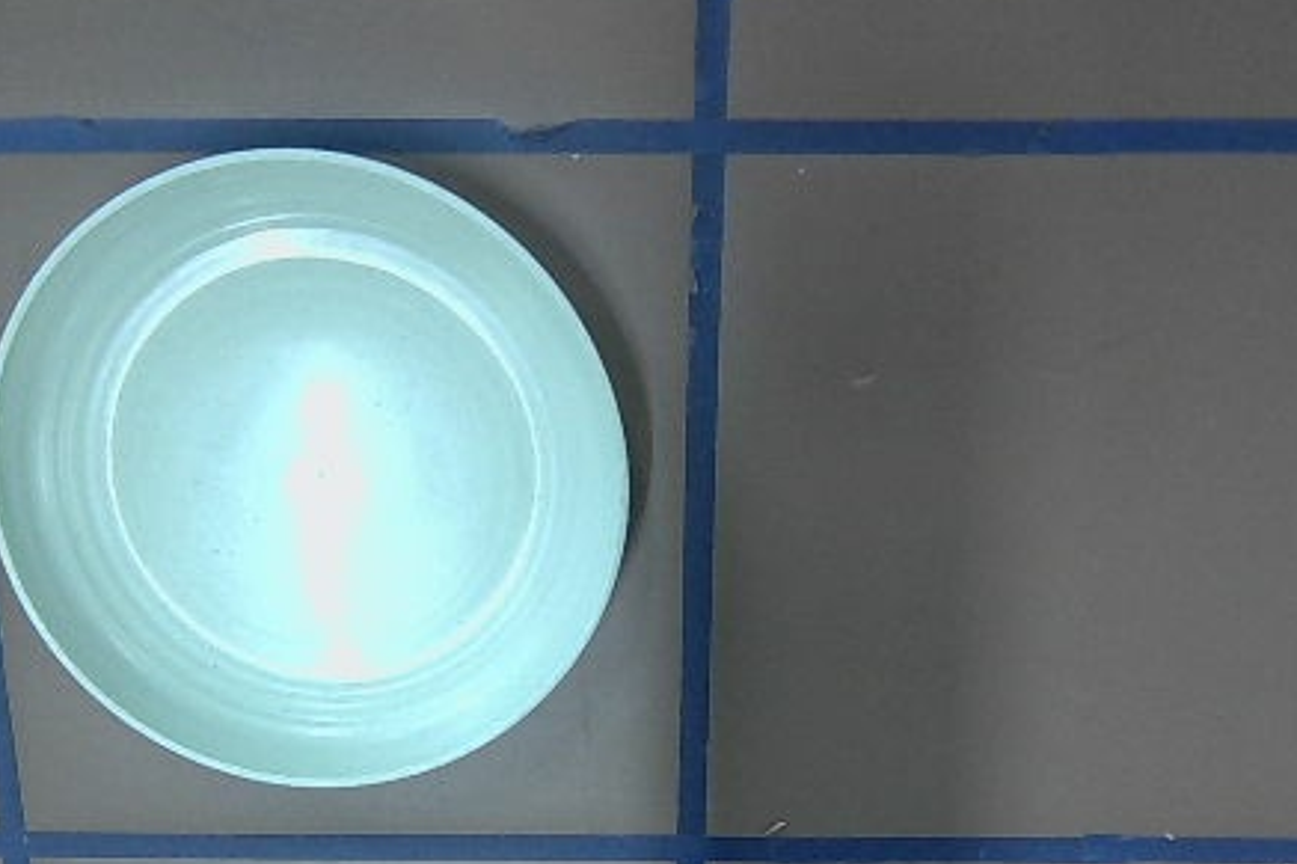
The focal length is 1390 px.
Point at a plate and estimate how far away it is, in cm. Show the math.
Location: (307, 449)
Endpoints: (305, 152), (305, 782)
Span in pixels = 782 - 152 = 630 px
Physical span: about 19.8 cm
Distance = focal length * physical span / span in pixels = 1390 * 19.8 / 630 = 43.7 cm
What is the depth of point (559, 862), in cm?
49.2
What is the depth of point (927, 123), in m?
0.415
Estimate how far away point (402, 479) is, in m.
0.445
